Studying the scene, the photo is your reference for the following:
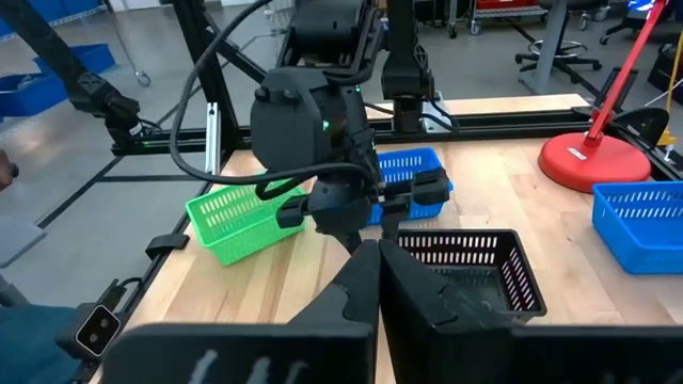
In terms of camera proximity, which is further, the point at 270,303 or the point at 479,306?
the point at 270,303

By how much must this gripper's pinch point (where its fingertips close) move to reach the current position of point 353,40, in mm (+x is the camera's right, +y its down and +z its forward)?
(-3, -142, 166)

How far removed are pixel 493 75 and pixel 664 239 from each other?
9.120 feet

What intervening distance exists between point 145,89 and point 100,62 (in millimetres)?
584

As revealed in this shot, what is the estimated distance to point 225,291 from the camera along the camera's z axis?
1.428ft

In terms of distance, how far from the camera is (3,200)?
2245mm

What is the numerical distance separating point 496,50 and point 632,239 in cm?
345.1

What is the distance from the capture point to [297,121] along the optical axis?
0.240 metres

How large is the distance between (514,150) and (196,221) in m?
0.536

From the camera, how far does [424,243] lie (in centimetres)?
41.5

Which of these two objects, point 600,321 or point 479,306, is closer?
point 479,306

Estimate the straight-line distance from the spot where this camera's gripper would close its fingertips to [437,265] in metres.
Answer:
0.345

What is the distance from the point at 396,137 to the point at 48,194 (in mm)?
2576

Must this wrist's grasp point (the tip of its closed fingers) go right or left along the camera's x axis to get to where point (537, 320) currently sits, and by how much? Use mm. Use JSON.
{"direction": "right", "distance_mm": 194}

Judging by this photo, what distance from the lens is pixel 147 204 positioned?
2.036m

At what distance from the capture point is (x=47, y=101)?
2868 millimetres

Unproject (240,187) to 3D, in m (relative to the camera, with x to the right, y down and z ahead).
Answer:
(-0.159, -0.011, 0.530)

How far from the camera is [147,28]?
17.018 ft

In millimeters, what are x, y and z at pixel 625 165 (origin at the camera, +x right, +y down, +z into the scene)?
(415, -42, 504)

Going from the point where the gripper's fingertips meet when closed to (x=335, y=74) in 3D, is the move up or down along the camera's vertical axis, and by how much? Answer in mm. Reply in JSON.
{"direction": "up", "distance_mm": 111}

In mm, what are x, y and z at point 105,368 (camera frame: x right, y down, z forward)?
(-25, 18, 36)

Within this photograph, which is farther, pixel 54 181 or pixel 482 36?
pixel 482 36

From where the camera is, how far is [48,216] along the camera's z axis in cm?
202.8

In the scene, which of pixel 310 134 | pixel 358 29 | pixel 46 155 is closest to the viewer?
pixel 310 134

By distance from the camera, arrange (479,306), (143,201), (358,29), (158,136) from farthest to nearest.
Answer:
(143,201) → (158,136) → (358,29) → (479,306)

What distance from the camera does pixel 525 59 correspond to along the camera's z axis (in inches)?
117.54

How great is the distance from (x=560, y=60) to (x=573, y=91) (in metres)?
0.365
